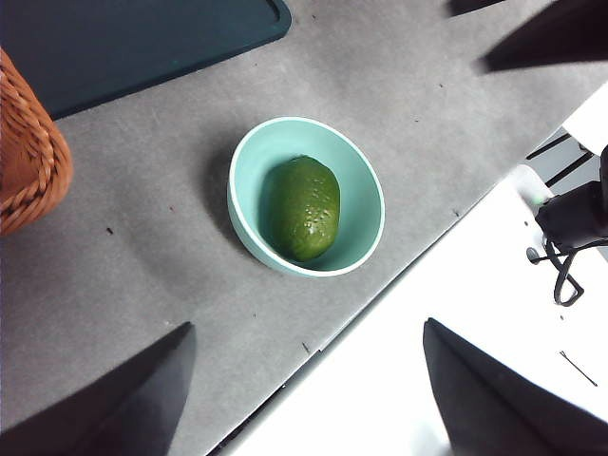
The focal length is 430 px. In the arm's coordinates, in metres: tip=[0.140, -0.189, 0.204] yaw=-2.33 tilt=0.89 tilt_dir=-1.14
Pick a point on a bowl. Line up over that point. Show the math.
Bowl: at (370, 190)
Spot straight below the gripper: (194, 392)
Error right in the picture ~ 0.107 m
Error up in the picture ~ 0.144 m
Picture right, in the arm's axes = (cos(yaw), sin(yaw)) = (cos(-2.33), sin(-2.33)) = (-0.688, -0.725)
Picture up, in the arm's axes = (-sin(yaw), cos(yaw)) = (0.725, -0.688)
Move = error right * picture right + error up * picture up = 0.107 * (-0.688, -0.725) + 0.144 * (0.725, -0.688) = (0.031, -0.177) m
Target = tip + move = (0.140, -0.189) + (0.031, -0.177) = (0.171, -0.366) m
Distance to move = sqrt(0.031**2 + (-0.177)**2) = 0.180 m
Lined up before the move (within 0.02 m)? 0.180 >= 0.02, so no
